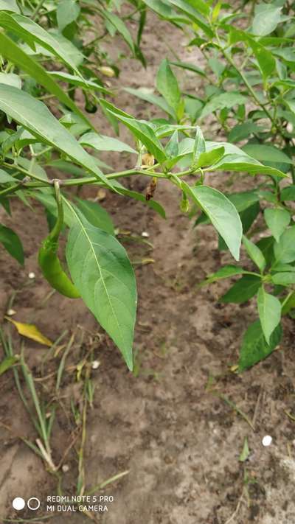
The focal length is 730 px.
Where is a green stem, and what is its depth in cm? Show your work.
Position in the image: (245, 82)
Edges: (215, 31), (278, 129)
Apparent size = √((278 − 215)² + (129 − 31)²) = 117 px
True size ≈ 9.5 cm
Depth = focal length × true size ÷ apparent size = 730 × 9.5 ÷ 117 = 59.3 cm
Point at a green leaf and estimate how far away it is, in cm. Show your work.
Position in the image: (104, 281)
Edges: (67, 201), (132, 366)
Apparent size = √((132 − 67)² + (366 − 201)²) = 177 px
True size ≈ 11.1 cm
Depth = focal length × true size ÷ apparent size = 730 × 11.1 ÷ 177 = 45.8 cm
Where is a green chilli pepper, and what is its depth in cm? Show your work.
Position in the image: (51, 256)
Edges: (54, 181), (59, 292)
Apparent size = √((59 − 54)² + (292 − 181)²) = 111 px
True size ≈ 7.3 cm
Depth = focal length × true size ÷ apparent size = 730 × 7.3 ÷ 111 = 48.0 cm
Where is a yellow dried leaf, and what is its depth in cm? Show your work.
Position in the image: (30, 332)
Edges: (5, 317), (51, 344)
Apparent size = √((51 − 5)² + (344 − 317)²) = 53 px
True size ≈ 5.3 cm
Depth = focal length × true size ÷ apparent size = 730 × 5.3 ÷ 53 = 73.0 cm
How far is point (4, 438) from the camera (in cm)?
65.1
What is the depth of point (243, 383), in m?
0.689
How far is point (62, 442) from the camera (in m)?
0.658
